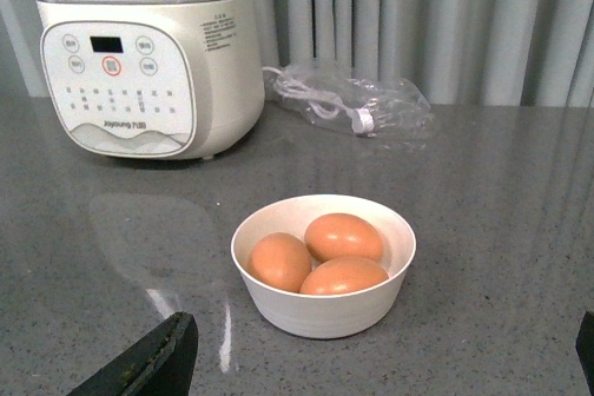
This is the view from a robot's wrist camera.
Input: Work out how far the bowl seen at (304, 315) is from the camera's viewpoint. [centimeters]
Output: Approximately 26.7 cm.
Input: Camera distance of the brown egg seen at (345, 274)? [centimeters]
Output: Approximately 27.6 cm.
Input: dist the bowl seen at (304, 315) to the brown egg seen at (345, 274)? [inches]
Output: Approximately 1.3 in.
